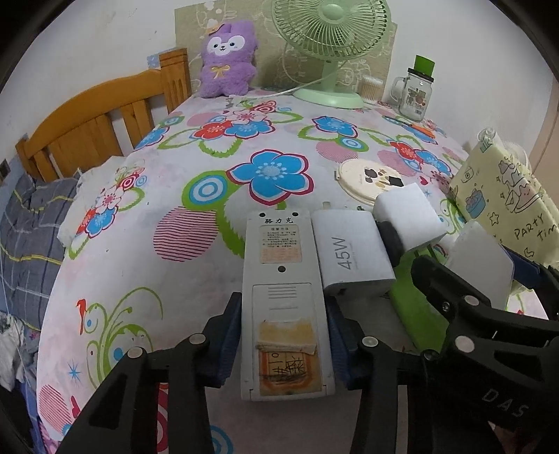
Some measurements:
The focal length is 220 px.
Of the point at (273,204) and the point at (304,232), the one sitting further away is the point at (273,204).
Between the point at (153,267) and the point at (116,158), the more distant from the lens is the point at (116,158).
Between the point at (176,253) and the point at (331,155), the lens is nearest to the point at (176,253).
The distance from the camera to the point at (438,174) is 247 mm.
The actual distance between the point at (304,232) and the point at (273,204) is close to 57 mm.
